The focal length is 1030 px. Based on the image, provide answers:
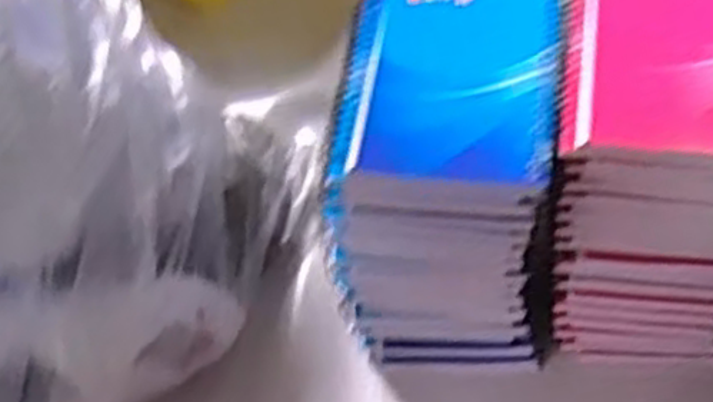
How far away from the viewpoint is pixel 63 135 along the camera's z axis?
0.466 metres

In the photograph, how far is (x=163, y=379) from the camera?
19.41 inches

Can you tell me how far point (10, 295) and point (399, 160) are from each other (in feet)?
0.563

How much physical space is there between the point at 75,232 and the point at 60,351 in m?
0.053

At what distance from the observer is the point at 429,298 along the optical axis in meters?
0.486

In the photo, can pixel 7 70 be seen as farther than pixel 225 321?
No

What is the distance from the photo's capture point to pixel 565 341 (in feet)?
1.702

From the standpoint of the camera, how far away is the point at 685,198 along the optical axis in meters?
0.428

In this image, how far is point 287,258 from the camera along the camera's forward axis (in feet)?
1.870

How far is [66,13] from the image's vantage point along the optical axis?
19.24 inches

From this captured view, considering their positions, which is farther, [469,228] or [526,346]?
[526,346]

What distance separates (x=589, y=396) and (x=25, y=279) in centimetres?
27.0

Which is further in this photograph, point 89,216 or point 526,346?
point 526,346

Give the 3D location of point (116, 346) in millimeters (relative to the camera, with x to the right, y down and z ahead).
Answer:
(-104, 64, 457)

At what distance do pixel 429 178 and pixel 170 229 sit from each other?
5.20 inches

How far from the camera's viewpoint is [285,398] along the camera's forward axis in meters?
0.528

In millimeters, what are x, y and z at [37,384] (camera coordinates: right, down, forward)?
(-133, 77, 442)

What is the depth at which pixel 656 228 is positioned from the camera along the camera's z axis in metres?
0.447

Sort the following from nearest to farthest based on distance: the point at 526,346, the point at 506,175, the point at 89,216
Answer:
the point at 506,175 < the point at 89,216 < the point at 526,346

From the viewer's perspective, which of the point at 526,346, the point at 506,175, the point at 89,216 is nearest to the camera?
the point at 506,175

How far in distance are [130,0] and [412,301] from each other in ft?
0.712

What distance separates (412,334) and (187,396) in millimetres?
123

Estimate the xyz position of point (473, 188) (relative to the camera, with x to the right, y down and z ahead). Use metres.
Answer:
(0.048, -0.005, 0.419)
